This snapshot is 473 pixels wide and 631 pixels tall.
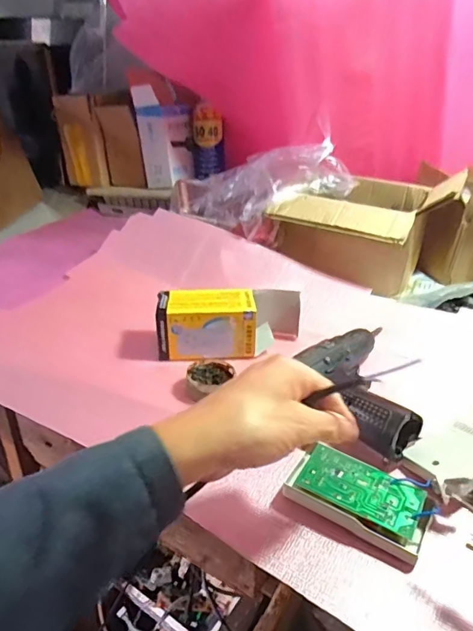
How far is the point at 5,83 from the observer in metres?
1.102

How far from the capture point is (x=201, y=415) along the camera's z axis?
11.54 inches

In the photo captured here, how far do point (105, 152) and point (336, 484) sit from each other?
883 mm

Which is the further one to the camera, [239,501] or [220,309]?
[220,309]

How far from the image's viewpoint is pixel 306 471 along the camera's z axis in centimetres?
40.9

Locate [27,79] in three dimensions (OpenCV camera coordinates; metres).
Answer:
(-0.484, -0.547, 1.103)

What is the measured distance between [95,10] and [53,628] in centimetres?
123.1

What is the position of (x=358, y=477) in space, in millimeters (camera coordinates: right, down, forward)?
(104, 137, 404)

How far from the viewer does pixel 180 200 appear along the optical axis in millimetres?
841

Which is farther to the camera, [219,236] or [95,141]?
[95,141]

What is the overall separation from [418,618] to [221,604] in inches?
23.63

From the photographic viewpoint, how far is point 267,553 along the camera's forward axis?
0.371 metres

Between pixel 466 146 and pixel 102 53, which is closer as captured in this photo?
pixel 466 146

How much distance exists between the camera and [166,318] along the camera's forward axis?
1.801ft

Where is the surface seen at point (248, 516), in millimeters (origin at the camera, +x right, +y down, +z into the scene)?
(10, 166, 394)

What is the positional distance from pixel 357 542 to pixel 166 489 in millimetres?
192

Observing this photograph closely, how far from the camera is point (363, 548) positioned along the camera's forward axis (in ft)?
1.243

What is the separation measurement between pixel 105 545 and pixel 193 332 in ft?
1.025

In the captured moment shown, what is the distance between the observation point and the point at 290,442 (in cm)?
30.9

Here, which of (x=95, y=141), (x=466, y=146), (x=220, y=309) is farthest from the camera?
(x=95, y=141)

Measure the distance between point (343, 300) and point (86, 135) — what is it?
67.2 centimetres

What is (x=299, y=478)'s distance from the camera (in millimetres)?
402

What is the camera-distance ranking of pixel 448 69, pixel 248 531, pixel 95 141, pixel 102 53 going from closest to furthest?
pixel 248 531, pixel 448 69, pixel 95 141, pixel 102 53
